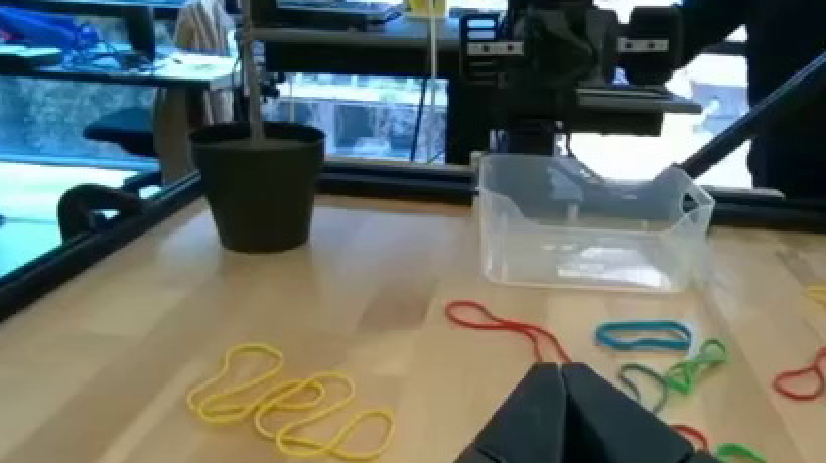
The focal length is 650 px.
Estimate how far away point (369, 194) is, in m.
0.757
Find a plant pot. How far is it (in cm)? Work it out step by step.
Pixel: (258, 172)
Edges: (204, 188), (315, 188)
Size in the image = 315 − 204 = 111 px
Actual size ≈ 9.3 cm
Distance = focal length × actual size ÷ size in the image = 650 × 9.3 ÷ 111 = 54.5 cm
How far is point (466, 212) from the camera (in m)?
0.727
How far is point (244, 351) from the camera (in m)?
0.434
